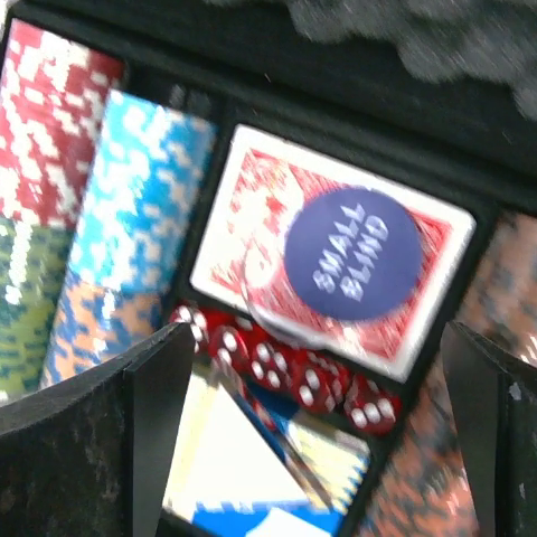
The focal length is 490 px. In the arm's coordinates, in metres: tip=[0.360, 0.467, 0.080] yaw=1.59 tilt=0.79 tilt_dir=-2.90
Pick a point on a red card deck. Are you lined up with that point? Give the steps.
Red card deck: pixel (251, 213)
Where the gripper would land, going straight down: (336, 317)
Offset right in the picture ≈ -0.033 m
Offset up in the picture ≈ 0.037 m
Picture right, in the arm's axes = (cos(yaw), sin(yaw)) = (cos(1.59), sin(1.59)) = (-0.019, 1.000)
Picture up, in the arm's axes = (-sin(yaw), cos(yaw)) = (-1.000, -0.019)
Move = offset right · picture right + offset up · picture up = -0.033 · (-0.019, 1.000) + 0.037 · (-1.000, -0.019) = (-0.036, -0.034) m
New position = tip + move = (0.360, 0.467) + (-0.036, -0.034) = (0.324, 0.433) m
Distance to move = √((-0.036)² + (-0.034)²) = 0.050 m
Lined up (within 0.02 m)? 0.050 ≥ 0.02, so no
